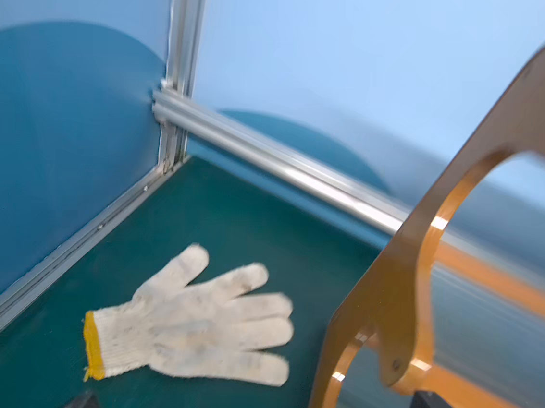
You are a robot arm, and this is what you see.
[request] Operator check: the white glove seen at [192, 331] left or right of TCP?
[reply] left
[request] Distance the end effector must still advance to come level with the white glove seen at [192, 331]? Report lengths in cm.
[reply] 16.6 cm
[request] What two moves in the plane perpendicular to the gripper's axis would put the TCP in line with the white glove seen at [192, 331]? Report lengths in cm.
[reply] left 6.0 cm, down 14.3 cm
